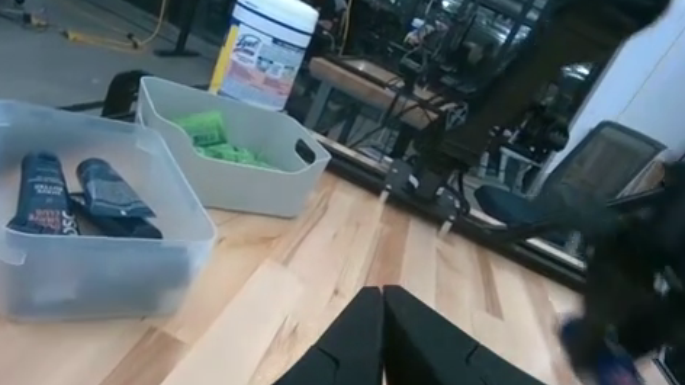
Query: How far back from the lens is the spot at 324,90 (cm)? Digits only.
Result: 209.6
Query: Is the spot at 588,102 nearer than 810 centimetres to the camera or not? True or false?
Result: true
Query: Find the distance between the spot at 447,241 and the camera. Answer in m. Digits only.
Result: 0.692
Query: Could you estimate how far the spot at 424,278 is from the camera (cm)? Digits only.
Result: 54.6
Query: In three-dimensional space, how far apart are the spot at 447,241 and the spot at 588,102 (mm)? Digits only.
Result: 3518
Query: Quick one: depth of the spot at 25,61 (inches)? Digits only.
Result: 122.1
